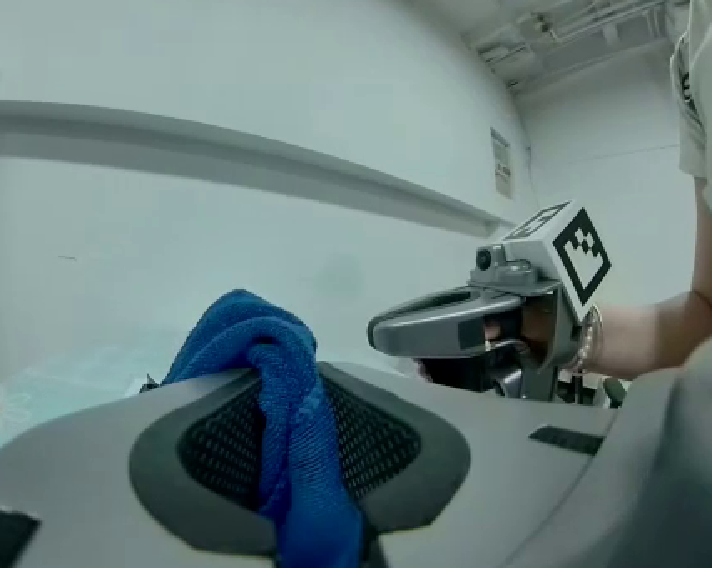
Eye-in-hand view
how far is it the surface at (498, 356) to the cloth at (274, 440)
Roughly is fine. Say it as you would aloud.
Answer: twenty centimetres
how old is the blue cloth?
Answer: Can't tell the cloth's age from a photo.
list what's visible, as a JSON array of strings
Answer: ["blue cloth", "near gripper with dark mesh fingers", "second grey handheld gripper", "black-and-white marker cube", "person's arm", "beaded bracelet", "white wall", "pale blue-green surface"]
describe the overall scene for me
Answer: The near gripper has a twisted blue cloth at its dark mesh-textured fingers. To the right, a person's arm is at a second grey handheld gripper with a black-and-white marker cube on top. The background is a plain white-walled room.
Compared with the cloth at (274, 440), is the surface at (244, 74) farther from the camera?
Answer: yes
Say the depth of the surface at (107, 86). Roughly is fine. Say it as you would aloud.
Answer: thirty-seven centimetres
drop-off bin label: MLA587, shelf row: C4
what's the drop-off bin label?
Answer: The drop-off bin label is MLA587.
